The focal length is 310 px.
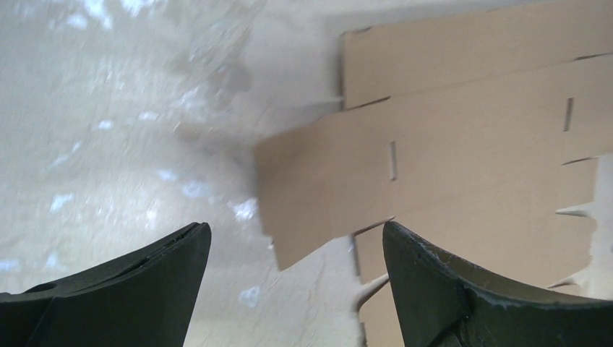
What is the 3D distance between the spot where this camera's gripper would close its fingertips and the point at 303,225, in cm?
7.7

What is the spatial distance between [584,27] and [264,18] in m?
0.264

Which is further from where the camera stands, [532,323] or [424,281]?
[424,281]

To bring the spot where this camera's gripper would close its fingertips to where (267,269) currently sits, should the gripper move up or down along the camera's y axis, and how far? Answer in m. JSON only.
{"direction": "down", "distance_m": 0.042}

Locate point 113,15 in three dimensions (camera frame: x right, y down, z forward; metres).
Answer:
(-0.103, -0.084, 0.160)

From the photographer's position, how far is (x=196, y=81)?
18.0cm

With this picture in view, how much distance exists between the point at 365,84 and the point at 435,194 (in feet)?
0.359

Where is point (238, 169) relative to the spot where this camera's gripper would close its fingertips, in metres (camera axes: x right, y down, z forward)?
(-0.039, -0.029, 0.052)

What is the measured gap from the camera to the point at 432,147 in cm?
24.0

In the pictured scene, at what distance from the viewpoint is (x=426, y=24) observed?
8.37 inches

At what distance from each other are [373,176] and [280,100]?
88 millimetres

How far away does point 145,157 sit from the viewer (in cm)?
18.2

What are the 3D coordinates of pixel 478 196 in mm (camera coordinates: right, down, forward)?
(146, 17, 268)

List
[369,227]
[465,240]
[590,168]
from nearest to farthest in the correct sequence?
1. [369,227]
2. [465,240]
3. [590,168]

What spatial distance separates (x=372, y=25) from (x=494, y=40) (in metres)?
0.102

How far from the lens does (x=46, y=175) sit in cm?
17.0

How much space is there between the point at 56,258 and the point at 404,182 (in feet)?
0.772

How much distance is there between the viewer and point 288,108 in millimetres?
200

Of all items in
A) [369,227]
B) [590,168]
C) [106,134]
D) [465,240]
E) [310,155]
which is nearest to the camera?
[106,134]

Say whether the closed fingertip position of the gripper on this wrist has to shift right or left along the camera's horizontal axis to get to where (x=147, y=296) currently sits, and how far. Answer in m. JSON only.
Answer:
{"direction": "left", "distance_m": 0.040}

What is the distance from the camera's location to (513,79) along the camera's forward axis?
0.247 metres

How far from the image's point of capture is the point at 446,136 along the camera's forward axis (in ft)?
0.792

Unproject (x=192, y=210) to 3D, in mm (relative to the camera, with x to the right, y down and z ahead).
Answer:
(-76, 22, 199)

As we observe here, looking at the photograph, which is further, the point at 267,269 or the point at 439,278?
the point at 267,269

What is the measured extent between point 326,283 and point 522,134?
209 mm

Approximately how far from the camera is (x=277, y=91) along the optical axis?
0.639 feet

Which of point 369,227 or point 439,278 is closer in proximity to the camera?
point 439,278
